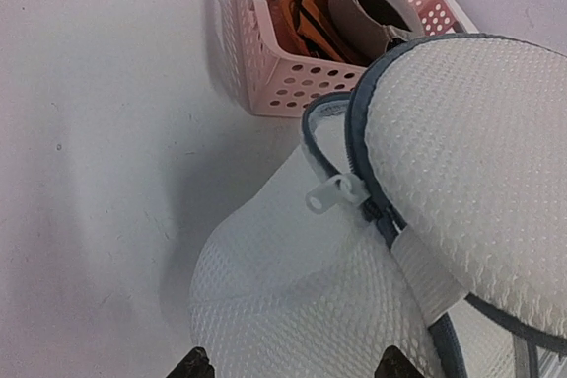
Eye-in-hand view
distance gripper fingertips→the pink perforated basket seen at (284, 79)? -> 19.9 cm
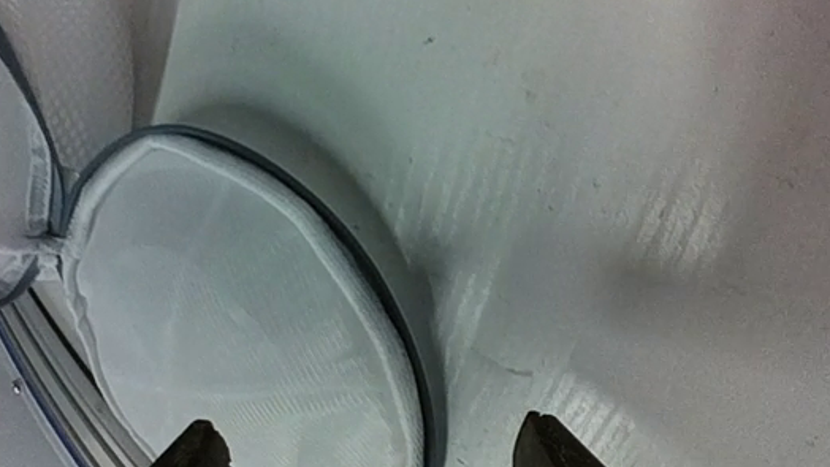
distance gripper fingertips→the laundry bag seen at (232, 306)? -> 6.6 cm
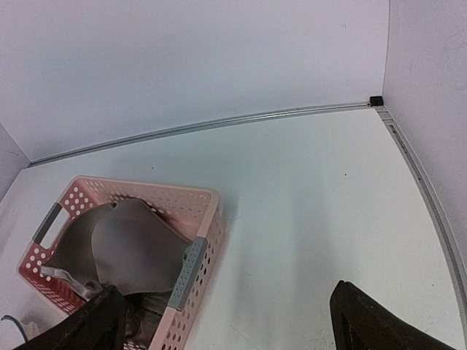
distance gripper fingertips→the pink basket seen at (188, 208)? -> 24.9 cm
